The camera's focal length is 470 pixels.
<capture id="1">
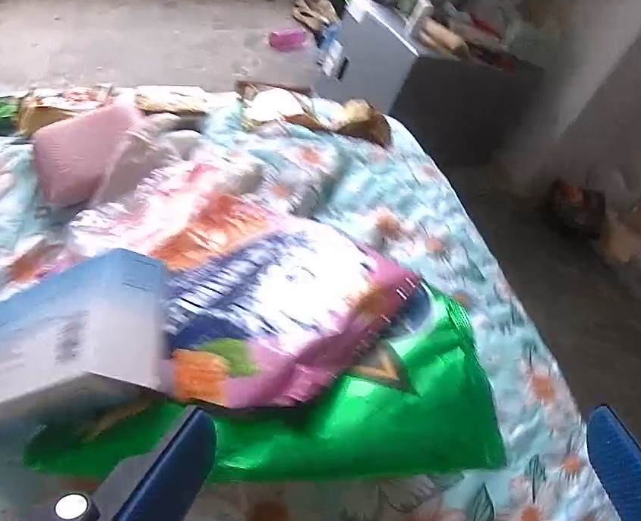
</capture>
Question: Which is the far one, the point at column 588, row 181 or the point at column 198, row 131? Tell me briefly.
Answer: the point at column 588, row 181

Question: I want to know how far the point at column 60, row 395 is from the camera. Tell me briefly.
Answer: Somewhere near 0.17 m.

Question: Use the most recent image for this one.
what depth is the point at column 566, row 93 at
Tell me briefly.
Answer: 1.35 m, roughly.

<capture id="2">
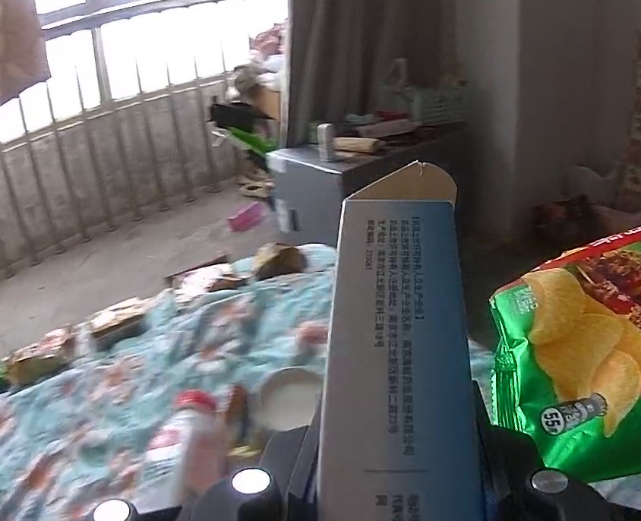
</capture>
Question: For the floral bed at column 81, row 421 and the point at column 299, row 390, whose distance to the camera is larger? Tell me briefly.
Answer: The floral bed at column 81, row 421, it's more distant.

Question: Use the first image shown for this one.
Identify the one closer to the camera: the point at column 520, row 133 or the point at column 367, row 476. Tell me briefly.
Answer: The point at column 367, row 476 is in front.

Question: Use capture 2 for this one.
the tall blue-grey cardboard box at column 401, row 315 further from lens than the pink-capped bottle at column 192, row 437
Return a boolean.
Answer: False

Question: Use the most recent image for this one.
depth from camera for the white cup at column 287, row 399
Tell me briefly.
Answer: Somewhere near 0.28 m.

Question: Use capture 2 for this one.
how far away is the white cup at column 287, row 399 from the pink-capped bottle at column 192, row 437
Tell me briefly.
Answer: I get 0.08 m.

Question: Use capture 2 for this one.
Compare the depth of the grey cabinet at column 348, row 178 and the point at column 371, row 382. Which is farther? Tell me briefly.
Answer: The grey cabinet at column 348, row 178 lies farther out.

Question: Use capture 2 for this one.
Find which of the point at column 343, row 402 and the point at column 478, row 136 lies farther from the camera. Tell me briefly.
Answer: The point at column 478, row 136, it's more distant.

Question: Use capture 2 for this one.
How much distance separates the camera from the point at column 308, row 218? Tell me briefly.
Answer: Depth: 1.40 m.

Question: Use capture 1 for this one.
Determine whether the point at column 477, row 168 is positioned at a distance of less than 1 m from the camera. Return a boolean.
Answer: False

